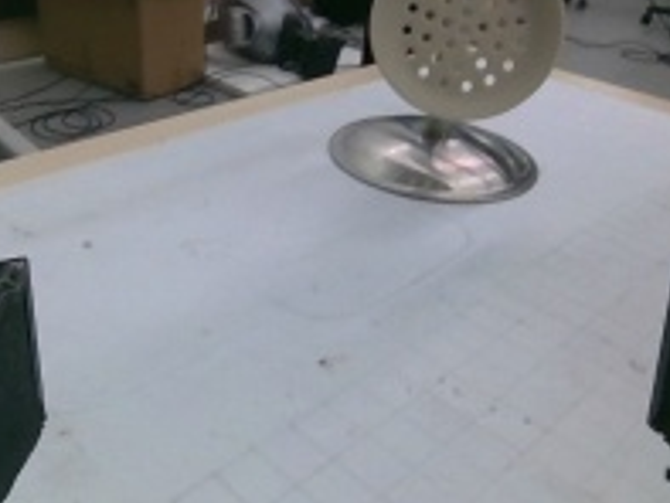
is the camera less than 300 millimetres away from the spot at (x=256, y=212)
no
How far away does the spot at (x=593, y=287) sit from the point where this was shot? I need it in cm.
about 41.1 centimetres
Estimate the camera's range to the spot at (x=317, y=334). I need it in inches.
about 13.6 inches
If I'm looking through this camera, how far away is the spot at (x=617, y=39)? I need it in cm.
about 360.4 centimetres
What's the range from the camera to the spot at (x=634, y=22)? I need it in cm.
about 391.8 centimetres
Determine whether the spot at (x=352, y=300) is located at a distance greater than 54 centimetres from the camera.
no
